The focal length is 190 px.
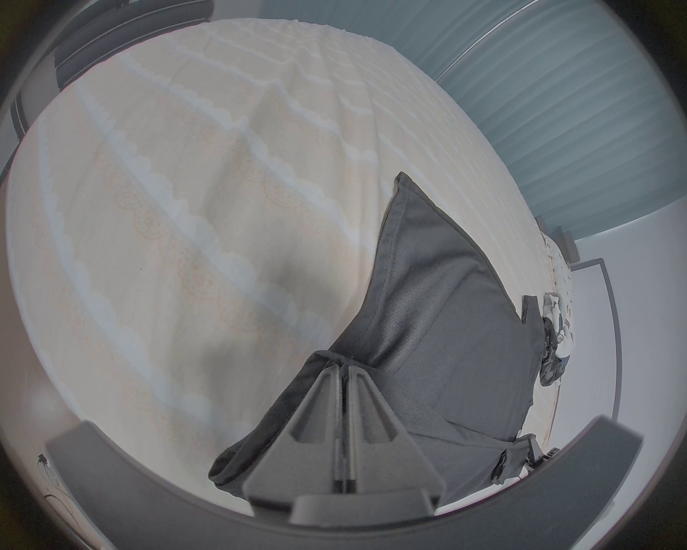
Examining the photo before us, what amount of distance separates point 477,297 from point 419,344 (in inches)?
4.99

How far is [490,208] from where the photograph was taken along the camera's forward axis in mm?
326

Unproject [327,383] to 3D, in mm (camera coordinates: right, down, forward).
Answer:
(-6, 47, 73)

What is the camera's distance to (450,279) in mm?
178

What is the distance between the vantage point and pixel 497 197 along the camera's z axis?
1.283 feet

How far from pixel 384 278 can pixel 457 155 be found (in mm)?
378

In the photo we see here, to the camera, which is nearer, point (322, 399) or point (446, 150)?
point (322, 399)

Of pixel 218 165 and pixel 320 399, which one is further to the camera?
pixel 218 165

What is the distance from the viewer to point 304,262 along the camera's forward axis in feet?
0.388

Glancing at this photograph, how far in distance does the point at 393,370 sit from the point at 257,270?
0.115 m

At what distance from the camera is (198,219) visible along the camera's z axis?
0.091 meters

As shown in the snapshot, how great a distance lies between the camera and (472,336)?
0.184 metres

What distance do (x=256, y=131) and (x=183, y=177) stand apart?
69 millimetres

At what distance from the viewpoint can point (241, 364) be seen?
8.9cm

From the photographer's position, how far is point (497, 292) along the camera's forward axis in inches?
9.45

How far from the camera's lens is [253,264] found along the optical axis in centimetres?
10.4

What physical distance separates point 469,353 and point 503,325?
131 millimetres

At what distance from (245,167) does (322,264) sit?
0.291 feet

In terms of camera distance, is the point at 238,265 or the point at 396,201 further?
the point at 396,201

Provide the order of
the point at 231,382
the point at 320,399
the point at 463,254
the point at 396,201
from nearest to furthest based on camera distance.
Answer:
the point at 320,399, the point at 231,382, the point at 396,201, the point at 463,254

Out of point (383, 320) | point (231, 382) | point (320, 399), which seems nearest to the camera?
point (320, 399)

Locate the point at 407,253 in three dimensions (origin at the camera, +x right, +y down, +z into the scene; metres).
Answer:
(0.056, -0.019, 0.156)

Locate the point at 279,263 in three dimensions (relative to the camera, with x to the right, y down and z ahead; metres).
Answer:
(-0.039, -0.008, 0.111)
